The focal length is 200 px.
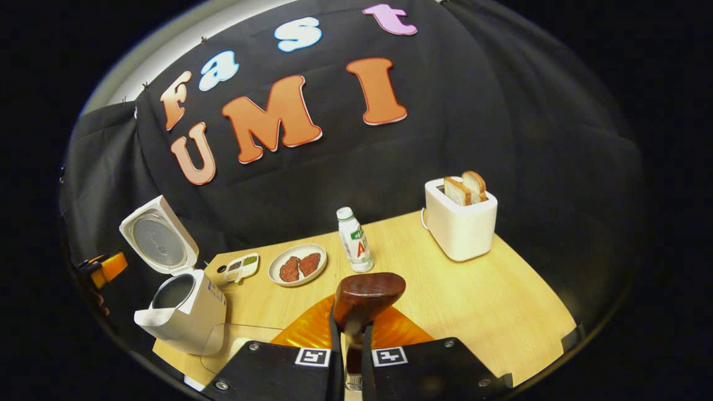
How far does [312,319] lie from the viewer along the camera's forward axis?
0.10 meters

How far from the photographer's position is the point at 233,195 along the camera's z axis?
0.78 metres

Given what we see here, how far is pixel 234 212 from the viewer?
32.36 inches

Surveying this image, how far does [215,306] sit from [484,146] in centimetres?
108.9

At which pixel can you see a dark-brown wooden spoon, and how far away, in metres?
[364, 296], 0.077 metres

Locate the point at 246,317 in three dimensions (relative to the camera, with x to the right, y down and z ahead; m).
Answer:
(-0.296, 0.358, 0.387)

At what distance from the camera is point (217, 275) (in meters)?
0.64

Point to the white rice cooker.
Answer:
(185, 304)

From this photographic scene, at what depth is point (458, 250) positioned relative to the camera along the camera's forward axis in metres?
0.38

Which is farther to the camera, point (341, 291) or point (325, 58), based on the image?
point (325, 58)

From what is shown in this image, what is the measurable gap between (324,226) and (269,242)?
0.32 metres

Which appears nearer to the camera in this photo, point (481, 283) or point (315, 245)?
point (481, 283)

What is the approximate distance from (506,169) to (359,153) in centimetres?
64.6

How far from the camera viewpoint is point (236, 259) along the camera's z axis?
706 mm

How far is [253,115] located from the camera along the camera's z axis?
0.62 m

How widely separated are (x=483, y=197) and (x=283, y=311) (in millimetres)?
550

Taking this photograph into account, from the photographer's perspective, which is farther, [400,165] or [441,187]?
[400,165]

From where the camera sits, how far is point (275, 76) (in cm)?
55.6

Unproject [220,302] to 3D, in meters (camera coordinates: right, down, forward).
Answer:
(-0.376, 0.318, 0.380)
